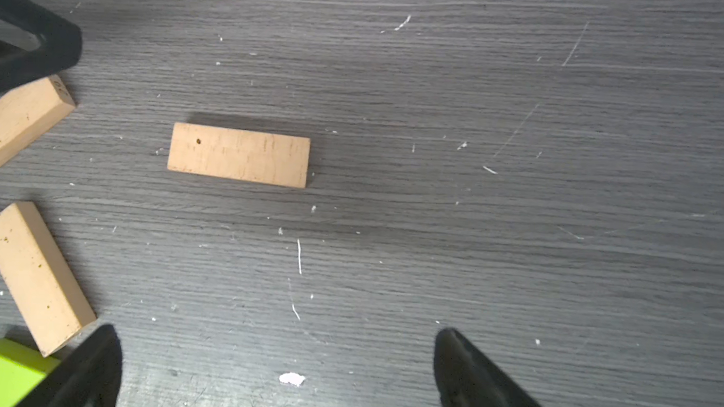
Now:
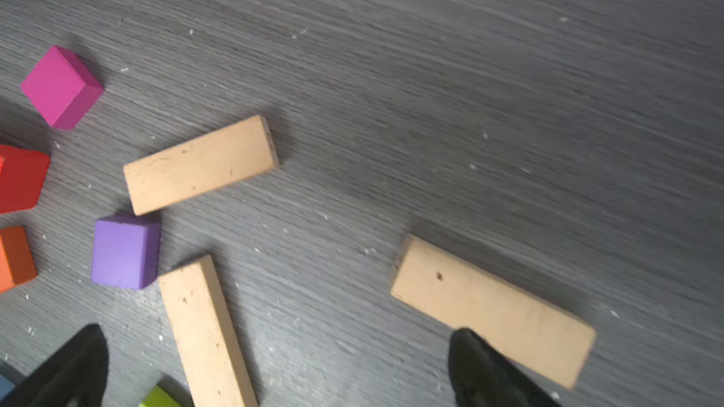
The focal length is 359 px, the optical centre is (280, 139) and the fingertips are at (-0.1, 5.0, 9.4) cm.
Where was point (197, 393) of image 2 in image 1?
[30, 319]
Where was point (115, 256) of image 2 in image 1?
out of view
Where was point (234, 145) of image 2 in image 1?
[27, 95]
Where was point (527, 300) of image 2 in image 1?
[261, 135]
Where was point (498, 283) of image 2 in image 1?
[240, 131]
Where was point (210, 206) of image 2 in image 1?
[27, 162]
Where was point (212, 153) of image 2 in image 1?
[10, 108]
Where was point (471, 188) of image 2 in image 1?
[220, 78]
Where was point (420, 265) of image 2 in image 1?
[184, 139]
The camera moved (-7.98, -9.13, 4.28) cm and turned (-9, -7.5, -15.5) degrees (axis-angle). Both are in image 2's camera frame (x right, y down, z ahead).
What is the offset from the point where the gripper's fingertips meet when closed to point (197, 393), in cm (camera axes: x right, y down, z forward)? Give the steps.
Match in image 1: (30, 319)
Lens distortion: small
Without the rotation = (30, 319) rotated by (9, 7.5, 15.5) degrees = (77, 186)
Disparity in y = 186 - 393 = -207 px
Pixels from centre = 186 - 139 = 47 px
Depth = (focal length * move down - pixels from centre * move ahead) / disparity = (359 * (-9.13) - 47 * 4.28) / (-207) = (-3277.67 - 201.16) / (-207) = -3478.83 / (-207) = 16.8 cm
Right of the camera ~ -3.9 cm
Down from the camera ~ 11.2 cm
From the fingertips = (right, down, depth) - fingertips = (-3.9, 11.2, 16.8) - (-0.1, 5.0, 9.4) = (-3.8, 6.2, 7.4) cm
Would the fingertips close on that exact spot? no
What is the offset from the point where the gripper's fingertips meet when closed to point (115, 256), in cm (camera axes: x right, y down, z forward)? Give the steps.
Match in image 1: out of view, so can't triangulate
Depth by eye ~ 17.8 cm
Right of the camera ~ -8.2 cm
Down from the camera ~ 5.4 cm
From the fingertips = (right, down, depth) - fingertips = (-8.2, 5.4, 17.8) - (-0.1, 5.0, 9.4) = (-8.1, 0.4, 8.4) cm
Would the fingertips close on that exact spot? no
